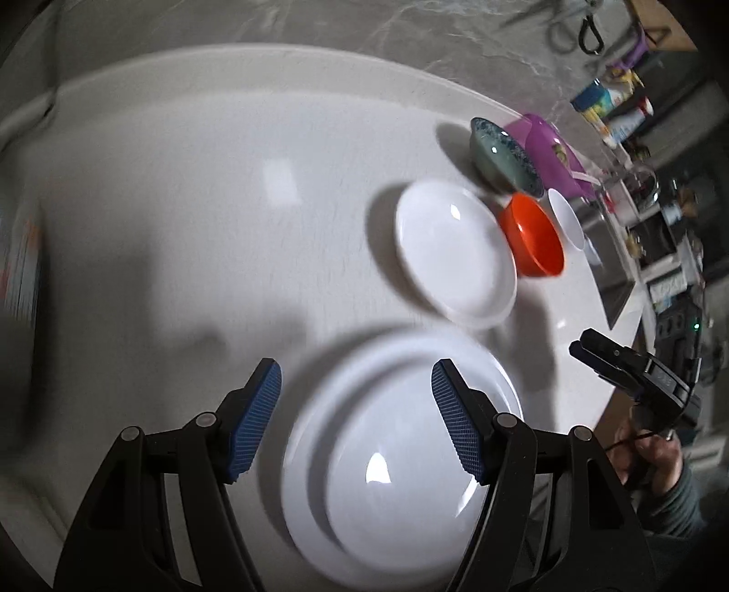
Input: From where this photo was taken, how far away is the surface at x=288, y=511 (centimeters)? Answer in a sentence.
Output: The camera is separated from the surface at x=288, y=511 by 15.3 centimeters.
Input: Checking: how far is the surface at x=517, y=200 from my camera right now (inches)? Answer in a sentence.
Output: Along the camera's viewing axis, the surface at x=517, y=200 is 12.4 inches out.
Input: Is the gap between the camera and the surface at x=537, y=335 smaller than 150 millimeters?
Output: No
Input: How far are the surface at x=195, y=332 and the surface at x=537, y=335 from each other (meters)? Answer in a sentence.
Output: The segment joining the surface at x=195, y=332 and the surface at x=537, y=335 has a length of 0.384 meters.
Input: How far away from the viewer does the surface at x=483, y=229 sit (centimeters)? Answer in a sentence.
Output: The range from the camera to the surface at x=483, y=229 is 32.4 centimeters.
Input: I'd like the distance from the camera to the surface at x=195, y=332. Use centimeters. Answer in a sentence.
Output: The estimated depth of the surface at x=195, y=332 from the camera is 17.9 centimeters.
